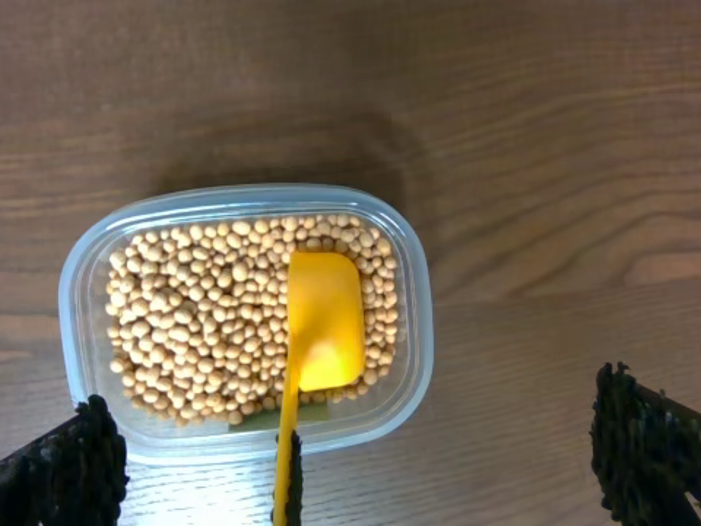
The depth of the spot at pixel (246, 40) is 27cm.
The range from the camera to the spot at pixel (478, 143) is 29cm.
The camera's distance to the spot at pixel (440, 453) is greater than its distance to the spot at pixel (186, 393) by 9cm.
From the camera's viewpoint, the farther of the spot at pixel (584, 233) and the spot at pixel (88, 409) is the spot at pixel (584, 233).
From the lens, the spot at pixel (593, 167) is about 30cm away.
